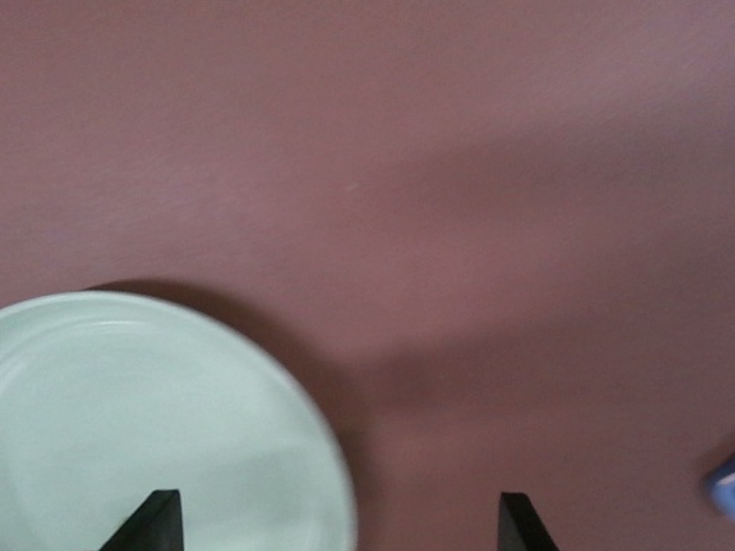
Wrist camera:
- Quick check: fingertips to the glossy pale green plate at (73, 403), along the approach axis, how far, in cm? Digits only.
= 7.8
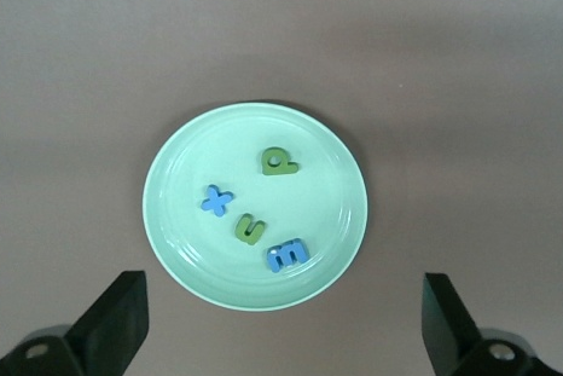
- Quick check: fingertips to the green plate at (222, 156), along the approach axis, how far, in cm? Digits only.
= 26.6
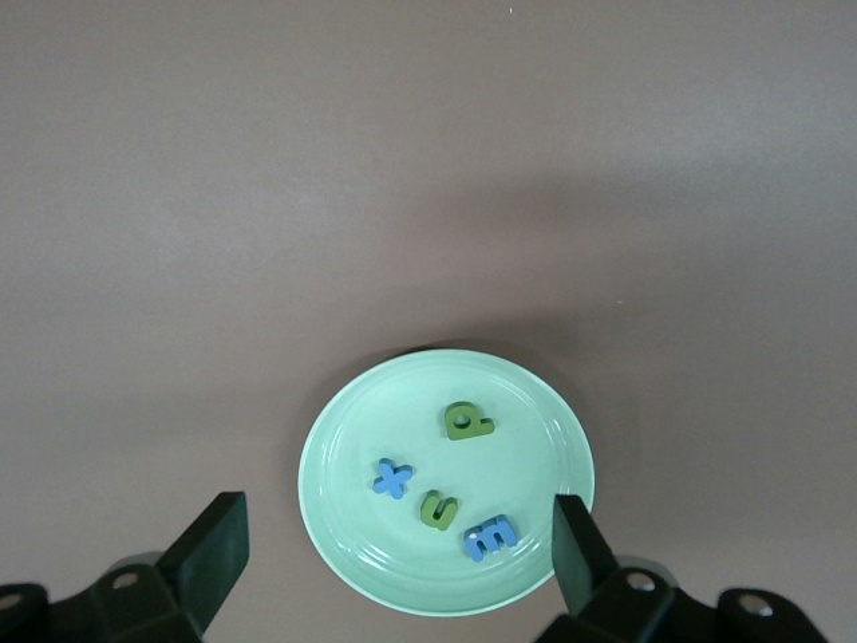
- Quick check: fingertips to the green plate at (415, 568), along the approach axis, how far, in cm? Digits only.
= 21.0
